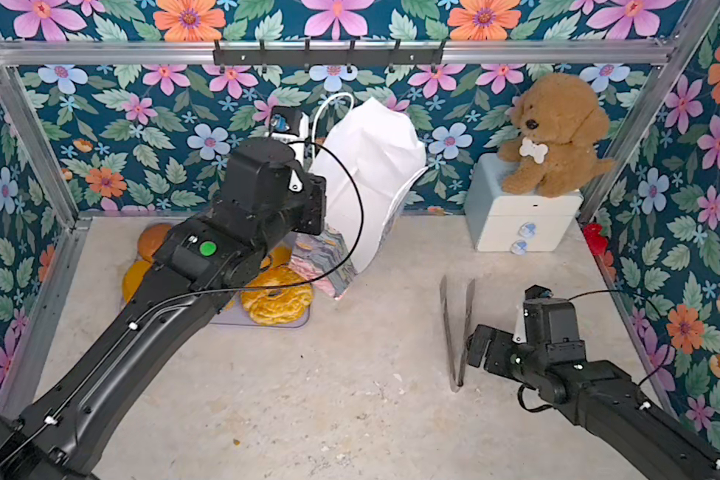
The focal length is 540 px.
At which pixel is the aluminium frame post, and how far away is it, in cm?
(634, 160), 109.2 cm
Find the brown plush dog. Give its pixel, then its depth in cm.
(561, 137), 93.1 cm
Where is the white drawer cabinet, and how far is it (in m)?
(500, 221), 1.085 m
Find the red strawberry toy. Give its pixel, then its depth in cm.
(593, 237), 119.9 cm
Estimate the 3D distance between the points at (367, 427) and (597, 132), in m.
0.63
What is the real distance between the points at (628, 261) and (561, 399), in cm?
63.1
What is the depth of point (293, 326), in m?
1.02
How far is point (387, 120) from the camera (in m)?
0.75
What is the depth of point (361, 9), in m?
0.91
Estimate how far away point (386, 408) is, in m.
0.94
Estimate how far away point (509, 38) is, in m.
0.96
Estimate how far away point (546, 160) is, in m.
0.97
